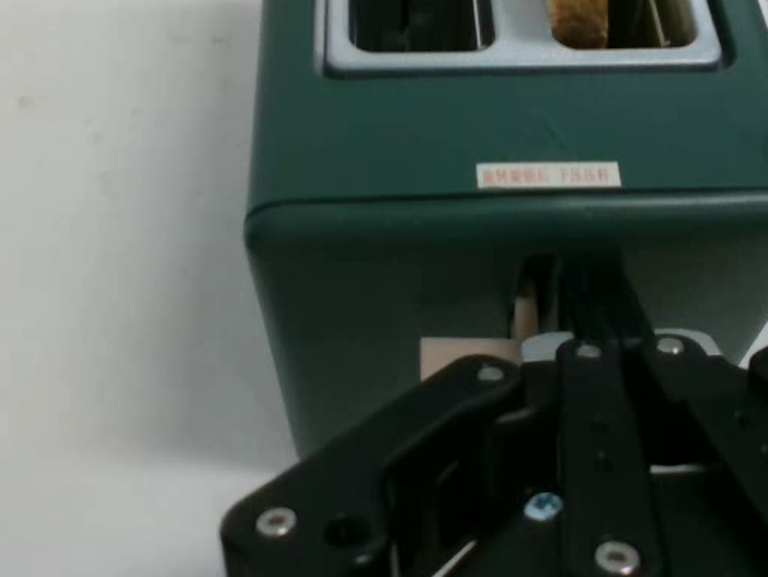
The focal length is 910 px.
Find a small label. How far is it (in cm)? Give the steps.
Position in the image: (548, 175)
Endpoints: (476, 175), (619, 175)
Apparent size = 619 - 476 = 143 px
True size ≈ 3.1 cm
Distance from the camera = focal length * true size / apparent size = 910 * 3.1 / 143 = 19.7 cm
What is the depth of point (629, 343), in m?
0.160
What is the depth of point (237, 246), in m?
0.370
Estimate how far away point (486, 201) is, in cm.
19.4
